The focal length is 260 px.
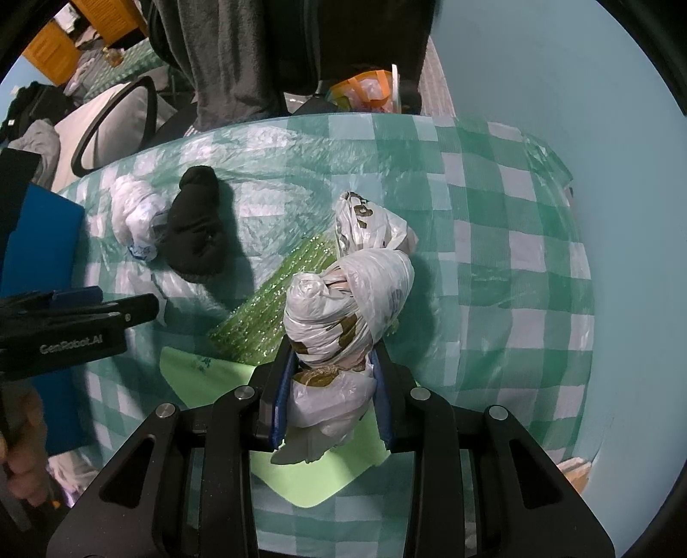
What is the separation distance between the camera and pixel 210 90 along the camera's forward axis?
41.2cm

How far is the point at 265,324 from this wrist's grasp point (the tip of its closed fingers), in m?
0.05

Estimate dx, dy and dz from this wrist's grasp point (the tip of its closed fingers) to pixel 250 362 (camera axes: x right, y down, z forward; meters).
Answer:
(-0.054, 0.018, 0.030)

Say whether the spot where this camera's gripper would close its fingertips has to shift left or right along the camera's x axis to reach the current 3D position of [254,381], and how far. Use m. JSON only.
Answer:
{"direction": "left", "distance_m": 0.029}

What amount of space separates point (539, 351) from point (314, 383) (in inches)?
6.68

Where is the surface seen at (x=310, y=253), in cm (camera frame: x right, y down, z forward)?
(-1.4, -1.6, 16.5)

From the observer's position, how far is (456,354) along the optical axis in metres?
0.15

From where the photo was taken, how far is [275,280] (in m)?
0.17

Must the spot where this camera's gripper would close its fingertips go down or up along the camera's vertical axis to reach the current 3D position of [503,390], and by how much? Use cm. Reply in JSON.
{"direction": "down", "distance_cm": 4.3}

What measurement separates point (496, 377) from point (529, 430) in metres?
0.06

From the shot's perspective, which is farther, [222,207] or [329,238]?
[222,207]

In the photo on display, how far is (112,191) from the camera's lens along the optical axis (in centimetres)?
16.5

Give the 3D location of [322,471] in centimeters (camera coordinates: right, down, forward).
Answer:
(-0.7, 13.7, 15.1)

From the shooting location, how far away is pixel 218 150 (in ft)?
0.65

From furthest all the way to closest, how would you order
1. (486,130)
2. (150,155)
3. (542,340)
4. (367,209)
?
(150,155), (486,130), (542,340), (367,209)

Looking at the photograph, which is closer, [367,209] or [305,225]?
[367,209]

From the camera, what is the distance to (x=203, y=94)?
0.42 meters

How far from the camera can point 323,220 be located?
0.585ft

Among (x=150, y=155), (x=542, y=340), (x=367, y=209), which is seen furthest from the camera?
(x=150, y=155)

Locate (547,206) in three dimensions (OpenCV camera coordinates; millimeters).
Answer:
(179, -60, 162)

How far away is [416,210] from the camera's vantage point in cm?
17.3

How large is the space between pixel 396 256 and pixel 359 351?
4.4 centimetres

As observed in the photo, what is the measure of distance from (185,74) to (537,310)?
5.549 feet

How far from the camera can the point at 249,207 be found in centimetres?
18.6

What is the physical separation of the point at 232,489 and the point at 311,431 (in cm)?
5.2

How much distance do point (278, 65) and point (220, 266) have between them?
14.95 inches
